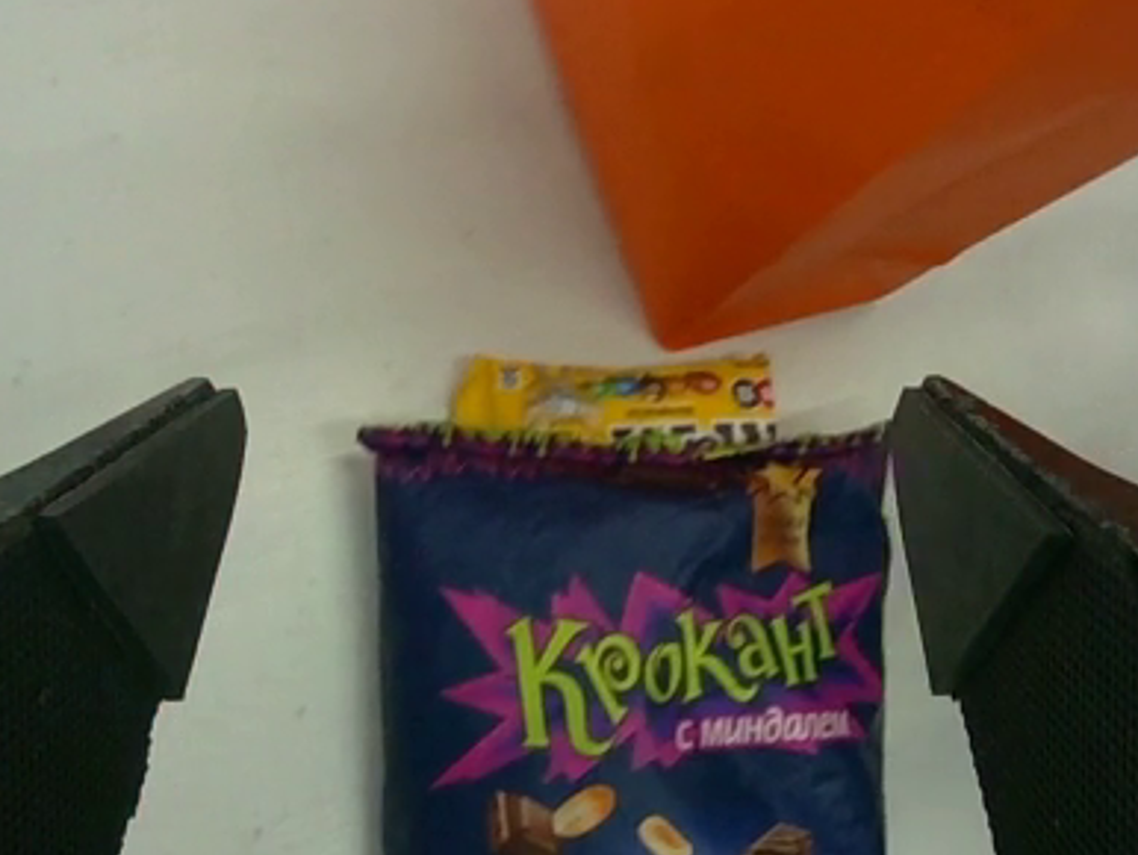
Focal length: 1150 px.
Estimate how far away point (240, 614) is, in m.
0.369
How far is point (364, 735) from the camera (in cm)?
37.2
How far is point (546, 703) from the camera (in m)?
0.348
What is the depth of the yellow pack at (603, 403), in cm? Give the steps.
Physical size ≈ 12.2 cm
Edge pixels: (455, 405), (773, 402)
Size in the image = sqrt((773 - 455)^2 + (405 - 402)^2) = 318 px
Depth = focal length * physical size / size in the image = 1150 * 12.2 / 318 = 44.1 cm
